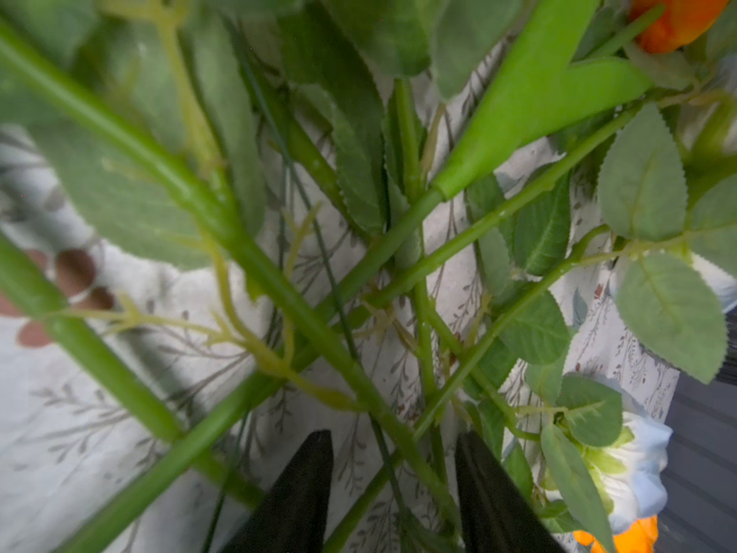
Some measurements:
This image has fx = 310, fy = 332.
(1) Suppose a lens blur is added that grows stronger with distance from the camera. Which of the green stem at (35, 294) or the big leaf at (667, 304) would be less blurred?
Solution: the green stem
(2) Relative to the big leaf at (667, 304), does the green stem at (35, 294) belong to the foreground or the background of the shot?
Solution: the foreground
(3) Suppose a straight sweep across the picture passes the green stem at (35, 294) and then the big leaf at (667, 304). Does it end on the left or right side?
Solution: right
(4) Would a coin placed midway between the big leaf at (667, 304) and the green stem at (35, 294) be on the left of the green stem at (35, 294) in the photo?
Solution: no
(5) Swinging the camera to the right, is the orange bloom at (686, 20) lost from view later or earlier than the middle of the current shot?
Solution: later
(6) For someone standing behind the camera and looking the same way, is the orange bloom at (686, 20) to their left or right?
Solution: right
